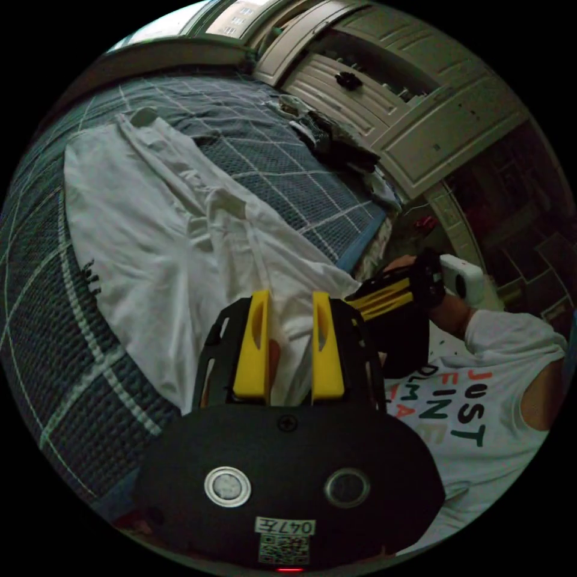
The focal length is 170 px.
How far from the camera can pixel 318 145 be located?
0.471 m

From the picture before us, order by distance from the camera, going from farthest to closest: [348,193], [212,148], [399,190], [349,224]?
[399,190] → [348,193] → [349,224] → [212,148]

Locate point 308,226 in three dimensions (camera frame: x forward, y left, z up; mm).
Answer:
(322, -36, 133)

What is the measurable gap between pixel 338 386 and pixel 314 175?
55.8 centimetres

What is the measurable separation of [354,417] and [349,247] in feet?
1.239

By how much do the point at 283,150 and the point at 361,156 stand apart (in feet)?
1.172

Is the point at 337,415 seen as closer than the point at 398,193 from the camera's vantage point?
Yes

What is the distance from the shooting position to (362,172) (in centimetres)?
60.3

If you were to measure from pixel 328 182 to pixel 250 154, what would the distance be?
0.267 metres

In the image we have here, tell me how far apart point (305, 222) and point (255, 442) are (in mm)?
343

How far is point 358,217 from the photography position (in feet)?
1.579

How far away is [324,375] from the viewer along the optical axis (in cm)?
6.9

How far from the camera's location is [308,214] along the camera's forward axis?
0.339 metres

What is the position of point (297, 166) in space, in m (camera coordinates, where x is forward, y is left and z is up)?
(0.416, -0.021, 0.370)

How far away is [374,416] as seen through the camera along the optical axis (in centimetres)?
4.6

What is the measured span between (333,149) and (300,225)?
1.494ft

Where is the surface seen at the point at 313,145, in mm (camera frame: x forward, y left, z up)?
(490, -86, 557)

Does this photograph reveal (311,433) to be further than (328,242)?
No

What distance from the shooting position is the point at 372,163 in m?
0.574

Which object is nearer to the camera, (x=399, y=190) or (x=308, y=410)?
(x=308, y=410)

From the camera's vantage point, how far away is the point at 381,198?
645mm

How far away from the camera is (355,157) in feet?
1.729

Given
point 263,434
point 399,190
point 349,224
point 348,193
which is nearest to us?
point 263,434
